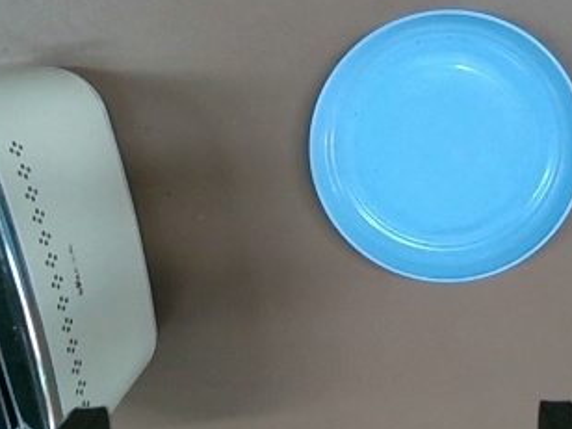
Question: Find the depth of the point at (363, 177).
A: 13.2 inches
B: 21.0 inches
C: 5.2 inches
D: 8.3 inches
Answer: B

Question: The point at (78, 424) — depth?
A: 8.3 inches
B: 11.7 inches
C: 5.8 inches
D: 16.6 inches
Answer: C

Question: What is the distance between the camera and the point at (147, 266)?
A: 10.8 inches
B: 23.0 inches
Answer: B

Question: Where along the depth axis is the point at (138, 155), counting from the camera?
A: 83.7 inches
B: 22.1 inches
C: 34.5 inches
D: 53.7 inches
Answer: B

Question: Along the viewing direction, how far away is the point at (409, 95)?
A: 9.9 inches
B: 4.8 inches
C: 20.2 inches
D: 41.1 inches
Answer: C

